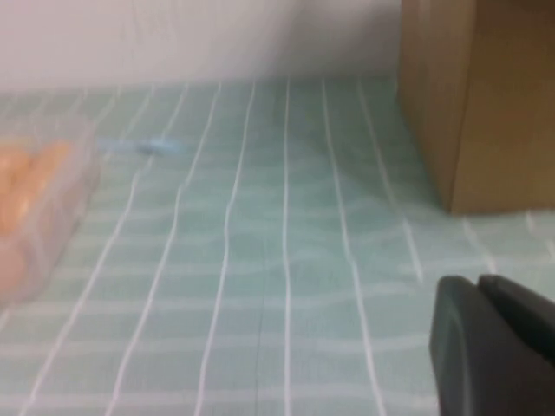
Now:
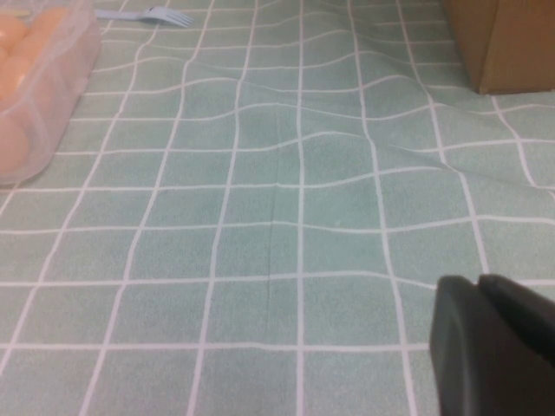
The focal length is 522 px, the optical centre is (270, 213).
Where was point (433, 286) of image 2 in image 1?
[417, 404]
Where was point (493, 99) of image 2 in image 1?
[464, 220]
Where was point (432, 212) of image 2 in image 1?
[412, 330]
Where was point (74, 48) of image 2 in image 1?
[76, 178]
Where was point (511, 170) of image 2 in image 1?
hidden
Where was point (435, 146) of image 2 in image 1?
[412, 265]
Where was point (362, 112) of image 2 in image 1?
[344, 234]
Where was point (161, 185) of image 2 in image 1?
[152, 304]
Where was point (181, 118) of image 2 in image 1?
[173, 240]
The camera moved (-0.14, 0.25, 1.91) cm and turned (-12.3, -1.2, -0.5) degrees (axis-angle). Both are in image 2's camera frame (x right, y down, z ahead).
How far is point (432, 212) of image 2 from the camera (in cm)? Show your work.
In image 1: (412, 330)
Lens distortion: small
Without the rotation = (412, 330) rotated by (12.3, 1.2, 0.5) degrees = (420, 218)
Parallax in x = 420 - 432 = -12 px
Pixels from centre = 420 - 270 = 150 px
Depth = (focal length × move right - pixels from centre × move ahead) / parallax = (522 × (-0.14) - 150 × 1.91) / (-12) = (-73.08 - 286.5) / (-12) = -359.58 / (-12) = 30.0 cm
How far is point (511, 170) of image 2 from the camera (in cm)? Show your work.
In image 1: hidden, so can't triangulate
Depth ≈ 32.0 cm
